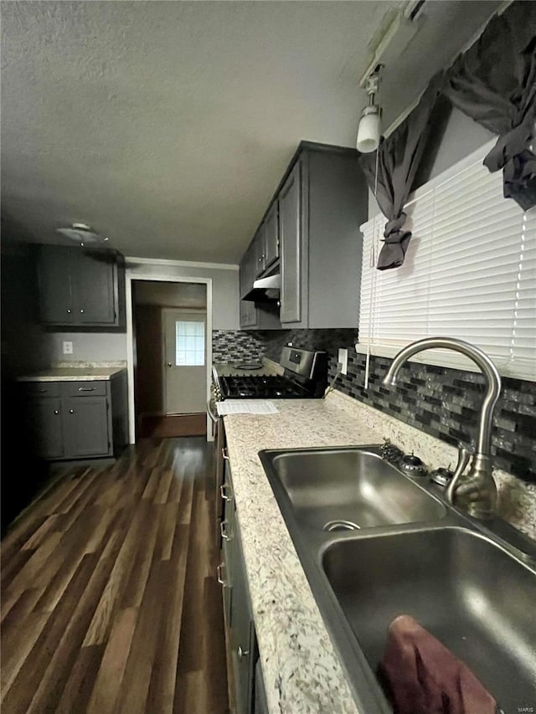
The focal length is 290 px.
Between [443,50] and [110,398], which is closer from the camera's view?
[443,50]

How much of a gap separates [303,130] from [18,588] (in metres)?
2.68

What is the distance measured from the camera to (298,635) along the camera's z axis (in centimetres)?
43

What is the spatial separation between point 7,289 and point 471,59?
145 inches

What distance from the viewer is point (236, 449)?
110 centimetres

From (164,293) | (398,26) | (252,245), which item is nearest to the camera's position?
(398,26)

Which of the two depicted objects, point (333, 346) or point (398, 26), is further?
point (333, 346)

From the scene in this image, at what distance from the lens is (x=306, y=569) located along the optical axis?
0.54 m

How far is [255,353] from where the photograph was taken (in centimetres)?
395

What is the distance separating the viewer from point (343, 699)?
35 cm

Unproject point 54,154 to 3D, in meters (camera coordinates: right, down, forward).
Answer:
(-1.09, -1.03, 1.45)

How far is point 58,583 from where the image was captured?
1564mm

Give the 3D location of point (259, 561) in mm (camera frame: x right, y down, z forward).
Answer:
(-17, 404, 566)

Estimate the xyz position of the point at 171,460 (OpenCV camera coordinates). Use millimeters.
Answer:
(-1081, 1160, 3195)

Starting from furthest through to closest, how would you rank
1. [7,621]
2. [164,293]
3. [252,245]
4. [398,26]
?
[164,293] > [252,245] > [7,621] > [398,26]

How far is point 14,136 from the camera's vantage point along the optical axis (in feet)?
4.31

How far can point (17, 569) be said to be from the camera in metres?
1.65

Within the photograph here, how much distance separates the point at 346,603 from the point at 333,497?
457mm

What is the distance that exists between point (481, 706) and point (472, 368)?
689 mm

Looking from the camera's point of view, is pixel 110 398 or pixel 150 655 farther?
pixel 110 398

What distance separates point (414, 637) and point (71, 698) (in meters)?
1.40

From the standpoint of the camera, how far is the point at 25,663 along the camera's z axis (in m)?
1.18

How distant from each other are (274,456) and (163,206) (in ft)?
6.29
